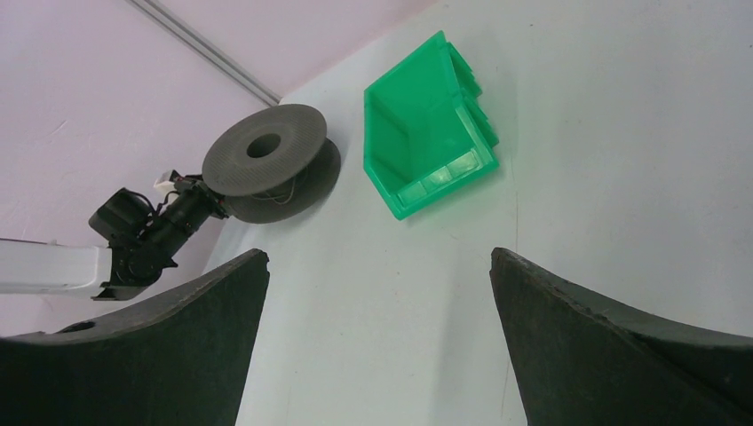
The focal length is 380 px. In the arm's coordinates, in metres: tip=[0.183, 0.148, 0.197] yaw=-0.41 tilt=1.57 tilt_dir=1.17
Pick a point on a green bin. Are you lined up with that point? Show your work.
Green bin: pixel (430, 139)
Where the gripper would land if lowered vertically: (568, 367)
Offset right in the image ≈ -0.077 m
Offset up in the image ≈ 0.286 m
Image right, in the arm's axes = (cos(yaw), sin(yaw)) = (cos(-0.41), sin(-0.41)) = (0.917, -0.399)
Image up, in the arm's axes = (-sin(yaw), cos(yaw)) = (0.399, 0.917)
Move = offset right · image right + offset up · image up = -0.077 · (0.917, -0.399) + 0.286 · (0.399, 0.917) = (0.044, 0.293) m
Goal = tip + move = (0.183, 0.148) + (0.044, 0.293) = (0.227, 0.441) m
Distance to move = √(0.044² + 0.293²) = 0.296 m
Lined up (within 0.02 m)? 0.296 ≥ 0.02, so no
